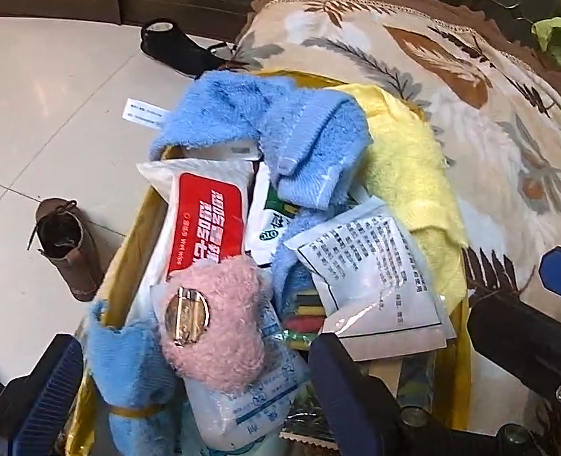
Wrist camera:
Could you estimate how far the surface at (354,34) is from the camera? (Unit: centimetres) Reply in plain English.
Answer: The surface at (354,34) is at a depth of 43.3 cm.
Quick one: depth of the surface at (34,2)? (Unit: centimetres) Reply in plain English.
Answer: The surface at (34,2) lies at roughly 113.0 cm from the camera.
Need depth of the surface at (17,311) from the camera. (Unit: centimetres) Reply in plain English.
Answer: The camera sees the surface at (17,311) at a depth of 56.4 cm.
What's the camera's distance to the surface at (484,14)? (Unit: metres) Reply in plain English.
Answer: The surface at (484,14) has a depth from the camera of 0.558 m.
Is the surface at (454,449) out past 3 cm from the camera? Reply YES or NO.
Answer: YES
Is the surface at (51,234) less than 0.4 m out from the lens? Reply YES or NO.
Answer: NO
